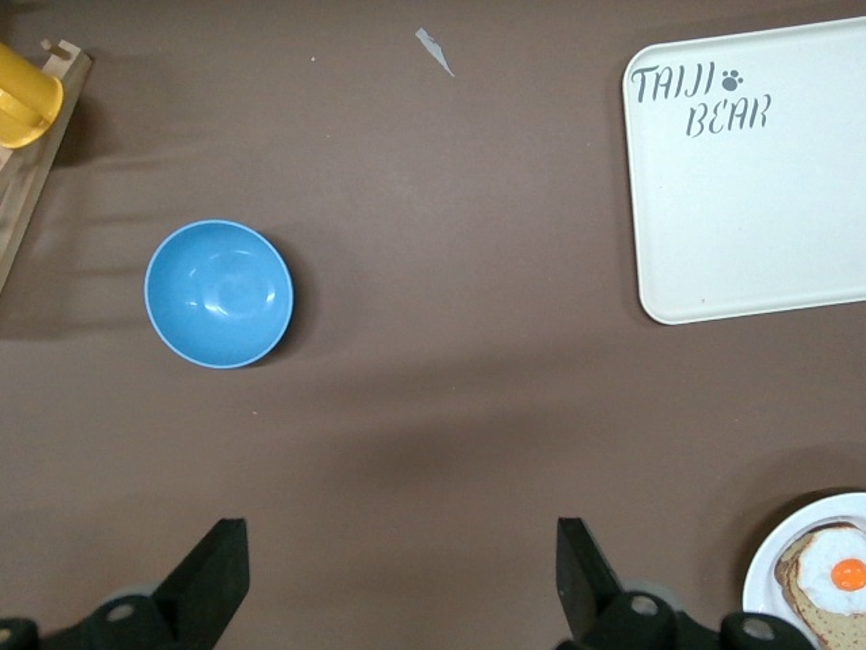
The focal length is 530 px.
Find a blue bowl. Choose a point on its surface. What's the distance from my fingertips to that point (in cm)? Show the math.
Where the fingertips would meet: pixel (404, 529), depth: about 16.4 cm
Blue bowl: pixel (218, 283), depth: about 51.1 cm
Ahead = object depth - fingertip depth = 51.1 - 16.4 = 34.7 cm
Right of the fingertips: about -20.4 cm
Down from the fingertips: about -10.9 cm
Straight-line distance = sqrt(ahead^2 + right^2 + down^2) = sqrt(34.7^2 + (-20.4)^2 + (-10.9)^2) = 41.7 cm
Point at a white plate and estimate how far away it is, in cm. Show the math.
Location: (747, 125)
Edge pixels: (742, 34), (765, 312)
Size in pixels = sqrt((765 - 742)^2 + (312 - 34)^2) = 279 px
True size: about 26.6 cm
Depth = focal length * true size / size in pixels = 530 * 26.6 / 279 = 50.5 cm
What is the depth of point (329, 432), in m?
0.540
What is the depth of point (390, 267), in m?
0.519
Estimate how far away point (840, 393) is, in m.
0.536
